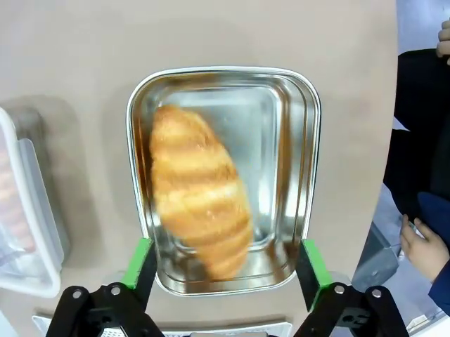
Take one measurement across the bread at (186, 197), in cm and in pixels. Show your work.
Actual size ≈ 6.2 cm
Opposite edges: (155, 211), (238, 174)
Size in the image = √((238 − 155)² + (211 − 174)²) = 91 px
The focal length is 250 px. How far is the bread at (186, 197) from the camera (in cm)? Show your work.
Depth = focal length × actual size / size in the image = 250 × 6.2 / 91 = 17.0 cm
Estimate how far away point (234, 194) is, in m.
0.17
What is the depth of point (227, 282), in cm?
22.0
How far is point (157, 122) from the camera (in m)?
0.17
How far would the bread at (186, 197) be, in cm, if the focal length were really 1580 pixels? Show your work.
Depth = focal length × actual size / size in the image = 1580 × 6.2 / 91 = 107.6 cm
